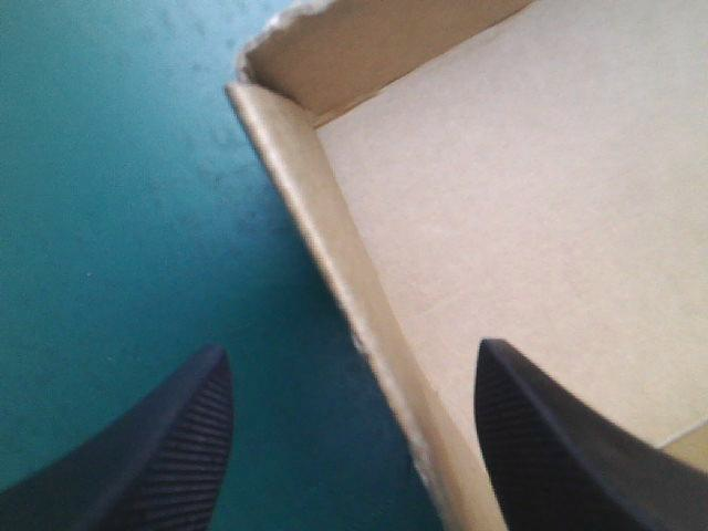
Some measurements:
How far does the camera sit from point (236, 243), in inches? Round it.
about 8 inches
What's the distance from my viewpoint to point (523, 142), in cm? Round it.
about 20 centimeters
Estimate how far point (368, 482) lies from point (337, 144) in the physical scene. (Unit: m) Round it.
about 0.13 meters
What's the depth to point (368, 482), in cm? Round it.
about 21 centimeters
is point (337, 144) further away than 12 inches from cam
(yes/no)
no
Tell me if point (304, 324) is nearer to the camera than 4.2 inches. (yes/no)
no
